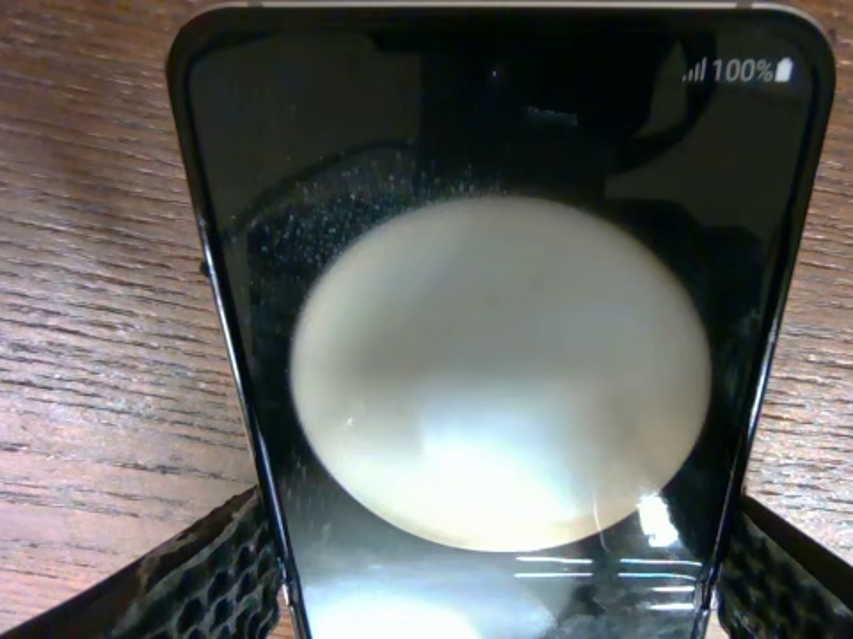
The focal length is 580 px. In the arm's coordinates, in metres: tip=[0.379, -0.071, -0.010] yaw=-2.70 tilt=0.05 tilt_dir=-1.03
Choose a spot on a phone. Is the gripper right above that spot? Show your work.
Phone: pixel (500, 178)
Where the gripper would land: (504, 524)
Gap right in the image ≈ 0.000 m
Gap up in the image ≈ 0.058 m
Image right, in the arm's axes = (cos(yaw), sin(yaw)) = (cos(-2.70), sin(-2.70)) = (-0.904, -0.427)
Image up, in the arm's axes = (-sin(yaw), cos(yaw)) = (0.427, -0.904)
Move = gap right × image right + gap up × image up = 0.000 × (-0.904, -0.427) + 0.058 × (0.427, -0.904) = (0.025, -0.052) m
Target = tip + move = (0.379, -0.071) + (0.025, -0.052) = (0.404, -0.123) m
Length of the move = √(0.025² + (-0.052)²) = 0.058 m
Lined up (within 0.02 m)? 0.058 ≥ 0.02, so no
